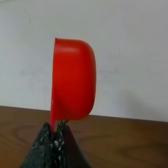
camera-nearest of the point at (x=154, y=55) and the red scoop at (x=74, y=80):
red scoop at (x=74, y=80)
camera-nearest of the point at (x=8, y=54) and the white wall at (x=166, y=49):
white wall at (x=166, y=49)
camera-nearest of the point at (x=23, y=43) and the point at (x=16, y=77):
point at (x=23, y=43)
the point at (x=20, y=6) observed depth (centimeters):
42.4
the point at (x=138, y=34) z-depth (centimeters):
39.0
